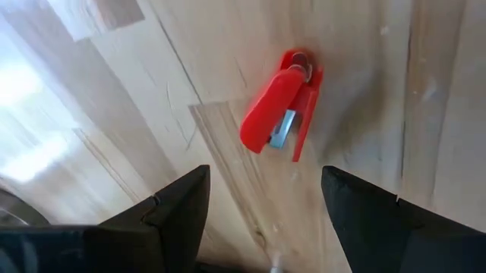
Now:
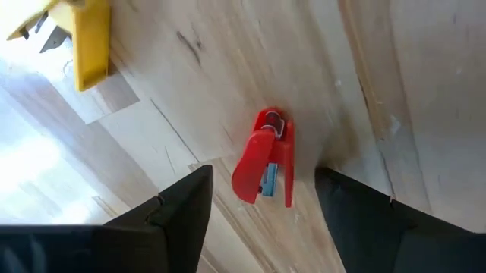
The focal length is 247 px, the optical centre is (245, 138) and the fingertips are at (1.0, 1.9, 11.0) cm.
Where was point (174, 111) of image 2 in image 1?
[185, 40]
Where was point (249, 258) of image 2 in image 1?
[234, 211]
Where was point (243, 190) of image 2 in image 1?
[251, 138]
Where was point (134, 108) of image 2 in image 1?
[137, 29]
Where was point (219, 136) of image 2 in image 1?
[232, 76]
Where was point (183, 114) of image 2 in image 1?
[195, 46]
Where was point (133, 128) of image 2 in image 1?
[131, 54]
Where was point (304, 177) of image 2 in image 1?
[315, 136]
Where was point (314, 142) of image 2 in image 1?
[338, 95]
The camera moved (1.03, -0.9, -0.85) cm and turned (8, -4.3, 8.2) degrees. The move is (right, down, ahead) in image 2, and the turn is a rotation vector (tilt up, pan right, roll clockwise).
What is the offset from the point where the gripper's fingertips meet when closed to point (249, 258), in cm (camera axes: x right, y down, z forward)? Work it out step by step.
Match in image 1: (234, 211)
Lens distortion: small
Without the rotation = (234, 211) rotated by (-8, 4.3, -8.2) degrees = (266, 250)
Parallax in x = 266 - 249 = 17 px
Pixels from centre = 266 - 245 = 21 px
Depth = (focal length * move right - pixels from centre * move ahead) / parallax = (247 * 1.03 - 21 * (-0.85)) / 17 = (254.41 - (-17.85)) / 17 = 272.26 / 17 = 16.0 cm
Right of the camera = (x - centre x) * depth / focal length = (249 - 245) * 16.0 / 247 = 0.3 cm
Down from the camera = (y - centre y) * depth / focal length = (258 - 138) * 16.0 / 247 = 7.8 cm
Offset = (right, down, depth) - fingertips = (0.3, 7.8, 16.0) - (1.0, 1.9, 11.0) = (-0.7, 5.9, 5.0) cm
Would the fingertips close on that exact spot? no
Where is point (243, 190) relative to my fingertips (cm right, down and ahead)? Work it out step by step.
Match in image 1: (251, 138)
Lens distortion: small
Without the rotation = (251, 138) rotated by (-8, 4.3, -8.2) degrees = (272, 170)
Parallax in x = 272 - 243 = 29 px
Pixels from centre = 272 - 245 = 27 px
Depth = (focal length * move right - pixels from centre * move ahead) / parallax = (247 * 1.03 - 27 * (-0.85)) / 29 = (254.41 - (-22.95)) / 29 = 277.36 / 29 = 9.6 cm
Right of the camera = (x - centre x) * depth / focal length = (243 - 245) * 9.6 / 247 = -0.1 cm
Down from the camera = (y - centre y) * depth / focal length = (190 - 138) * 9.6 / 247 = 2.0 cm
Offset = (right, down, depth) - fingertips = (-0.1, 2.0, 9.6) - (1.0, 1.9, 11.0) = (-1.1, 0.1, -1.4) cm
Would the fingertips close on that exact spot? yes
